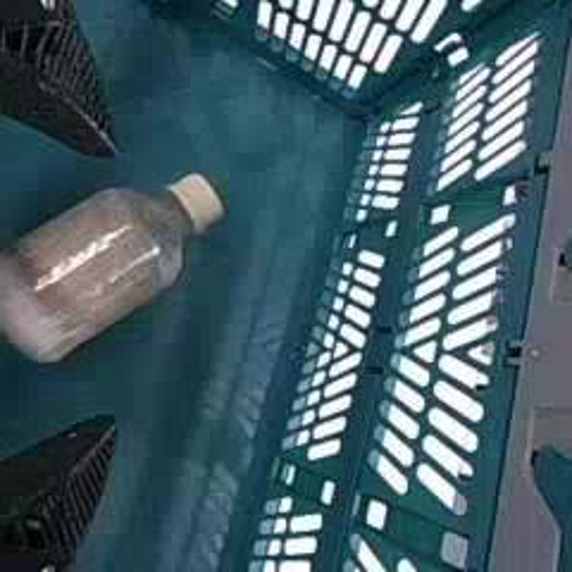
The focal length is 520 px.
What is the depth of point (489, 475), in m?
0.214
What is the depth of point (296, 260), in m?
0.407
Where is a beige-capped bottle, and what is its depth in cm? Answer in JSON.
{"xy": [91, 265], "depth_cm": 25.8}
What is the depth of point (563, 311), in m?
0.212
